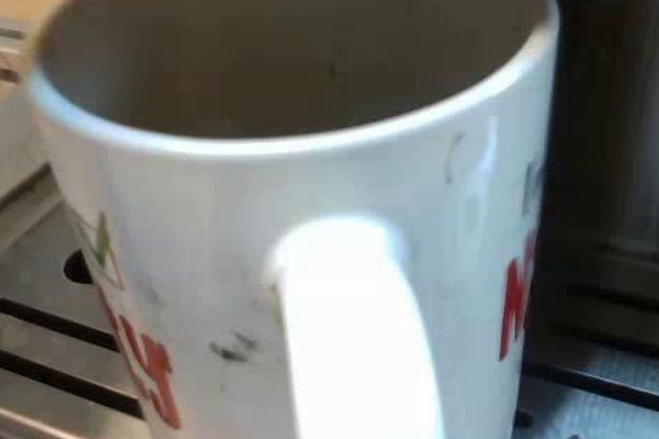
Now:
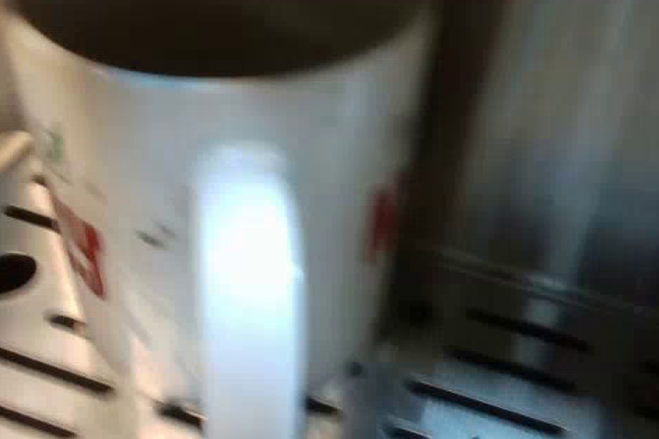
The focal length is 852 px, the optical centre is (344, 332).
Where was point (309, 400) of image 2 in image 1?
hidden
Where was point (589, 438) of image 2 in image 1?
out of view
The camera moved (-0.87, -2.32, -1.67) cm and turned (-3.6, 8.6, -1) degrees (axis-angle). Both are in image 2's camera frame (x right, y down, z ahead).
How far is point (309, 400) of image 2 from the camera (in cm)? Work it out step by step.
In image 1: hidden, so can't triangulate
Depth by eye ~ 27.8 cm
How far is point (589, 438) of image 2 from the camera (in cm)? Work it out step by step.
In image 1: out of view, so can't triangulate
Depth by eye ~ 27.2 cm
